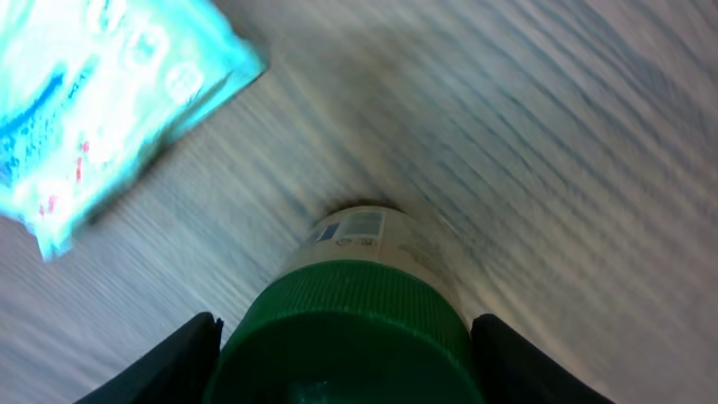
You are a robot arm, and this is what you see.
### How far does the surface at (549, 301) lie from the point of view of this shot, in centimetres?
16.4 cm

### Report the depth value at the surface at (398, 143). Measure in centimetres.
14.9 cm

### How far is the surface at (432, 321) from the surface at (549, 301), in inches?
4.5 in

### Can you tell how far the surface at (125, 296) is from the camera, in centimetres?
17.2 cm

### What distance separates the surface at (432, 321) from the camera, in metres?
0.077 m

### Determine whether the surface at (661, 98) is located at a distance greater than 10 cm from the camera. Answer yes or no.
Yes

